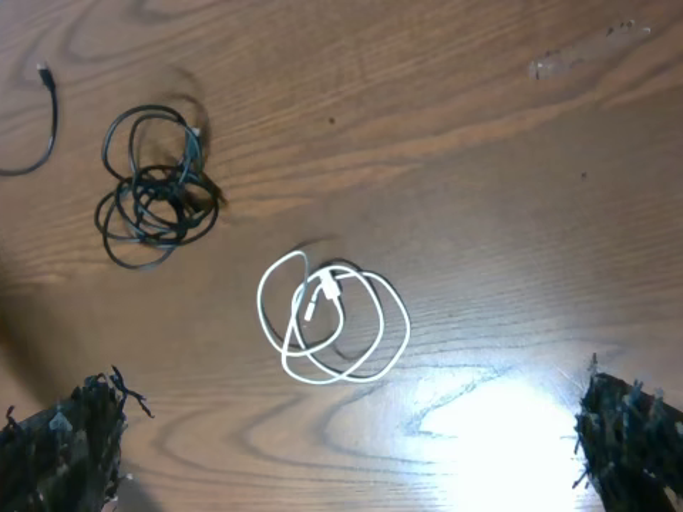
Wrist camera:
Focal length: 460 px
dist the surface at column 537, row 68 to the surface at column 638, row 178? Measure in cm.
11 cm
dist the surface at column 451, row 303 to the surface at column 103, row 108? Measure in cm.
43 cm
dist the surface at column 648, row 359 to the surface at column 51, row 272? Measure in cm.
63 cm
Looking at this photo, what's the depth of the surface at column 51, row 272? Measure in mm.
565 mm
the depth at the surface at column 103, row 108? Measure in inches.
20 in
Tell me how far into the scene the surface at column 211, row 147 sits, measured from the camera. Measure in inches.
18 in
